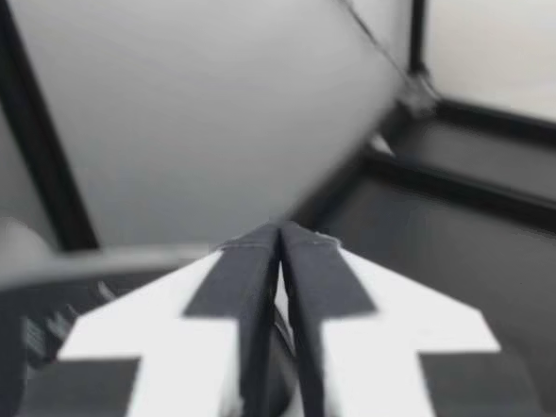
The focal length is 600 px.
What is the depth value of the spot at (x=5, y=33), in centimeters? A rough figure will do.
Around 32 cm.
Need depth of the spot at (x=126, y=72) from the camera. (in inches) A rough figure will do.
Close to 16 in.
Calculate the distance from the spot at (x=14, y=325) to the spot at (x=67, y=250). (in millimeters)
Roughly 226 mm.
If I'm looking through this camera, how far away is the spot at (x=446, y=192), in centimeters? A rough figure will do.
Somewhere near 67 cm.
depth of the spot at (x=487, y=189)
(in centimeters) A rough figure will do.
The spot at (x=487, y=189) sits about 64 cm away.
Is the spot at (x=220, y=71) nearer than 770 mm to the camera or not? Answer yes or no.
yes
